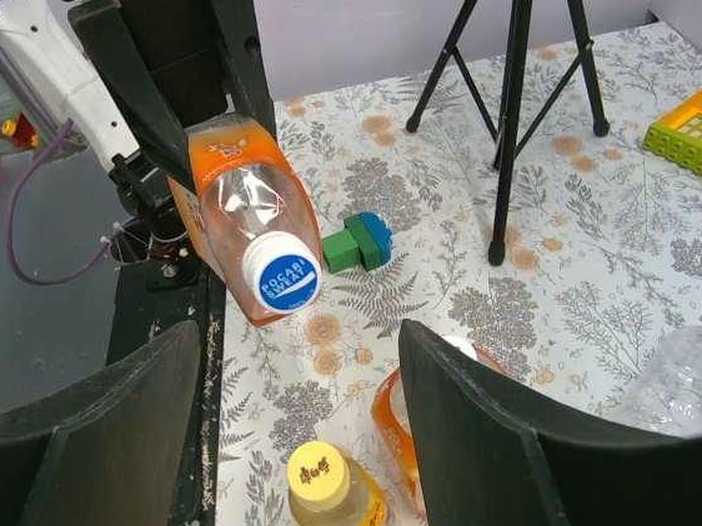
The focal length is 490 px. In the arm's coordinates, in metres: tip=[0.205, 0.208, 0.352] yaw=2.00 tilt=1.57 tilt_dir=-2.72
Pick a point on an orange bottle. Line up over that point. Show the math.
Orange bottle: pixel (249, 214)
Spot straight below the gripper: (345, 461)
Gap right in the picture: about -0.028 m
Gap up in the picture: about 0.081 m
Picture right, in the arm's axes = (cos(yaw), sin(yaw)) = (cos(2.00), sin(2.00)) = (-0.416, 0.909)
Picture up, in the arm's axes = (-sin(yaw), cos(yaw)) = (-0.909, -0.416)
Move = gap right * picture right + gap up * picture up = -0.028 * (-0.416, 0.909) + 0.081 * (-0.909, -0.416) = (-0.062, -0.059) m
Target = tip + move = (0.205, 0.208) + (-0.062, -0.059) = (0.143, 0.149) m
Distance to move = sqrt((-0.062)^2 + (-0.059)^2) = 0.086 m
Lined up before the move (within 0.02 m)? 0.086 >= 0.02, so no
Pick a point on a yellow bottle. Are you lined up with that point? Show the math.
Yellow bottle: pixel (346, 522)
Spot straight below the gripper: (345, 461)
Gap right in the picture: about -0.004 m
Gap up in the picture: about -0.019 m
Picture right, in the arm's axes = (cos(yaw), sin(yaw)) = (cos(2.00), sin(2.00)) = (-0.416, 0.909)
Picture up, in the arm's axes = (-sin(yaw), cos(yaw)) = (-0.909, -0.416)
Move = gap right * picture right + gap up * picture up = -0.004 * (-0.416, 0.909) + (-0.019) * (-0.909, -0.416) = (0.019, 0.004) m
Target = tip + move = (0.205, 0.208) + (0.019, 0.004) = (0.224, 0.212) m
Distance to move = sqrt(0.019^2 + 0.004^2) = 0.019 m
Lined up (within 0.02 m)? 0.019 < 0.02, so yes
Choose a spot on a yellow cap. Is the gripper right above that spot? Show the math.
Yellow cap: pixel (319, 476)
Spot straight below the gripper: (345, 461)
Gap right in the picture: about -0.013 m
Gap up in the picture: about -0.006 m
Picture right, in the arm's axes = (cos(yaw), sin(yaw)) = (cos(2.00), sin(2.00)) = (-0.416, 0.909)
Picture up, in the arm's axes = (-sin(yaw), cos(yaw)) = (-0.909, -0.416)
Move = gap right * picture right + gap up * picture up = -0.013 * (-0.416, 0.909) + (-0.006) * (-0.909, -0.416) = (0.011, -0.009) m
Target = tip + move = (0.205, 0.208) + (0.011, -0.009) = (0.216, 0.199) m
Distance to move = sqrt(0.011^2 + (-0.009)^2) = 0.014 m
Lined up (within 0.02 m)? 0.014 < 0.02, so yes
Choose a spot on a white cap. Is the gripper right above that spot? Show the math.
White cap: pixel (282, 272)
Spot straight below the gripper: (345, 461)
Gap right in the picture: about -0.011 m
Gap up in the picture: about 0.043 m
Picture right, in the arm's axes = (cos(yaw), sin(yaw)) = (cos(2.00), sin(2.00)) = (-0.416, 0.909)
Picture up, in the arm's axes = (-sin(yaw), cos(yaw)) = (-0.909, -0.416)
Move = gap right * picture right + gap up * picture up = -0.011 * (-0.416, 0.909) + 0.043 * (-0.909, -0.416) = (-0.035, -0.028) m
Target = tip + move = (0.205, 0.208) + (-0.035, -0.028) = (0.170, 0.180) m
Distance to move = sqrt((-0.035)^2 + (-0.028)^2) = 0.045 m
Lined up (within 0.02 m)? 0.045 >= 0.02, so no
